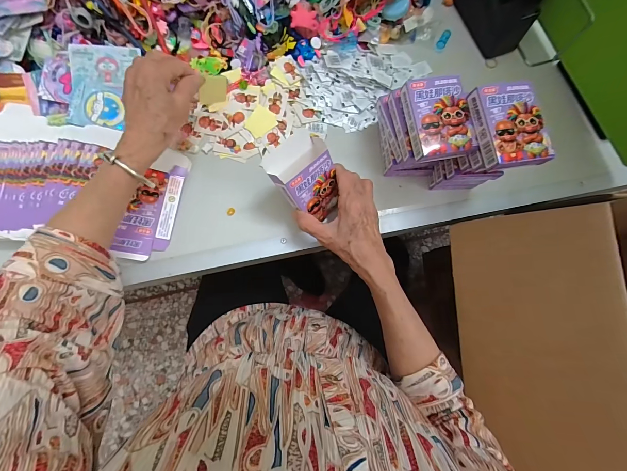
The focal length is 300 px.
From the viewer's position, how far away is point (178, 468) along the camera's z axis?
6.97 inches

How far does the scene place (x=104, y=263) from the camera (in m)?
0.294

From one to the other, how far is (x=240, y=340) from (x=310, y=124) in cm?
32.6

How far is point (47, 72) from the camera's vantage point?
15.83 inches

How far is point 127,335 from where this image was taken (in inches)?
37.71

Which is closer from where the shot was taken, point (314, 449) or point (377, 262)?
point (314, 449)

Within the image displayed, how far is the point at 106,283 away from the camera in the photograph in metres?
0.298

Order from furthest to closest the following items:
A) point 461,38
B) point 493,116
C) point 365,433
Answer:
point 461,38, point 493,116, point 365,433

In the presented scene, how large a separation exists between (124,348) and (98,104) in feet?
2.712

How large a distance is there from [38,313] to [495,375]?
0.540 metres

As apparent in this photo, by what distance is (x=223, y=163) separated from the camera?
422 mm

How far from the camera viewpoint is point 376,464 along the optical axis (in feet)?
0.688

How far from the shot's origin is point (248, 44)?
44.5 centimetres

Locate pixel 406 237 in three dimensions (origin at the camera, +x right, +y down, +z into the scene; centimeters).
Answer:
(34.5, 0.7, 110.4)

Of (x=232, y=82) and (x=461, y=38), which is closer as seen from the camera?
(x=232, y=82)

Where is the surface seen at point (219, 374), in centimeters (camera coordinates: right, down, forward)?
(-8.8, 12.9, 27.7)

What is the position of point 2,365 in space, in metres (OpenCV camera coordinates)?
(-0.211, 0.088, 0.201)

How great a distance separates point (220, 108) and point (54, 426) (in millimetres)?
389

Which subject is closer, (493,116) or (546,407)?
(493,116)

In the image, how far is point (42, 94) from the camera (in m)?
0.398

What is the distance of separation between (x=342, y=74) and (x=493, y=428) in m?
0.561

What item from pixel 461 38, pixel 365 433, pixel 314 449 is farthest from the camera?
pixel 461 38

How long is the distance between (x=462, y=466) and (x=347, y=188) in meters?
0.290
